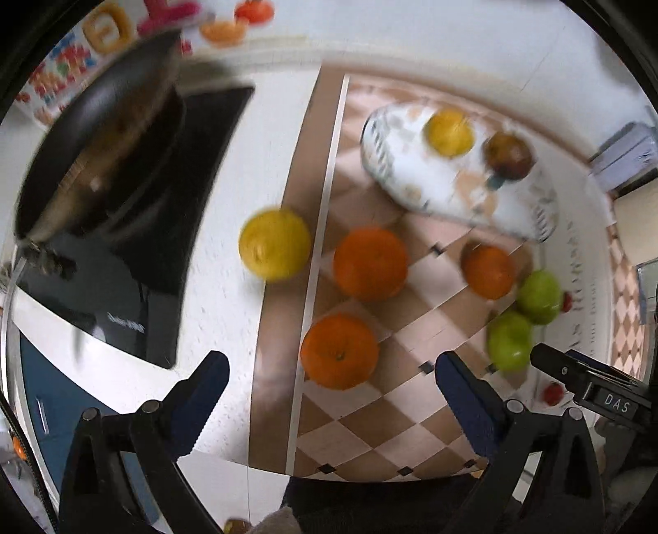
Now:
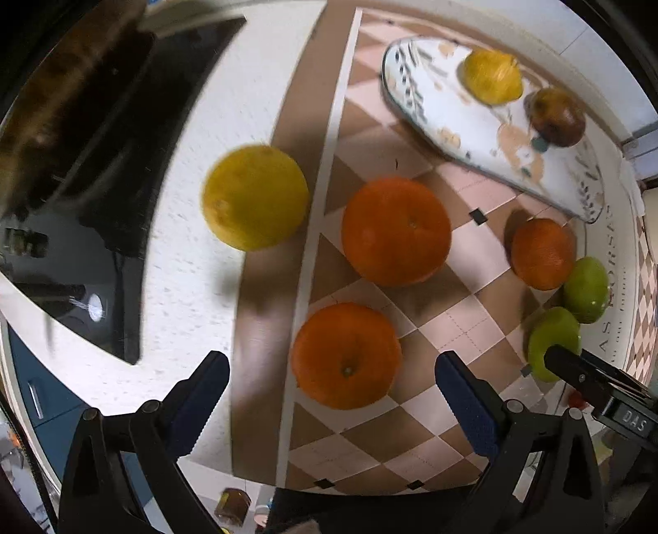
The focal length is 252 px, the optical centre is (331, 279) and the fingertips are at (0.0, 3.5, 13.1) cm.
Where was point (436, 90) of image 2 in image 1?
[404, 152]
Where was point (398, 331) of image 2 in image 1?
[378, 337]
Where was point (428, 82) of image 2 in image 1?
[399, 145]
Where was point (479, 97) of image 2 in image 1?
[440, 151]
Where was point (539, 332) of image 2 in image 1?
[497, 334]
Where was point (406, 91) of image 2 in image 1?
[380, 158]
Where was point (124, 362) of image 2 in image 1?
[161, 368]
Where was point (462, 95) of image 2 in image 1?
[425, 153]
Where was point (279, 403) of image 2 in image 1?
[290, 395]
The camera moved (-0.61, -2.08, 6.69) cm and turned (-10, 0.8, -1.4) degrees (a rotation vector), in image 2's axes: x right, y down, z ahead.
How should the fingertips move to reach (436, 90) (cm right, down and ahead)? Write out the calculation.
Match in image 1: (404, 152)
Lens distortion: too large to triangulate
Depth ≈ 16.2 cm
Right of the camera ≈ 9.4 cm
Down from the camera ≈ -16.7 cm
Offset = (right, down, depth) - fingertips = (9.4, -16.7, 16.2) - (0.0, 3.5, 13.1) = (9.4, -20.2, 3.1) cm
Between the fingers? no
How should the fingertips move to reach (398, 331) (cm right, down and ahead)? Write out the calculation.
Match in image 1: (378, 337)
Lens distortion: small
With the camera's turn undone = (378, 337) rotated by (10, -0.8, 1.4) degrees = (372, 293)
Parallax in y = 293 - 331 = -38 px
Pixels from centre = 293 - 279 = 14 px
Depth = (focal length * move down - pixels from centre * move ahead) / parallax = (252 * (-2.08) - 14 * 6.69) / (-38) = (-524.16 - 93.66) / (-38) = -617.82 / (-38) = 16.3 cm
Right of the camera ≈ 4.6 cm
Down from the camera ≈ 3.5 cm
Offset = (right, down, depth) - fingertips = (4.6, 3.5, 16.3) - (0.0, 3.5, 13.1) = (4.6, 0.0, 3.2) cm
Between the fingers? no
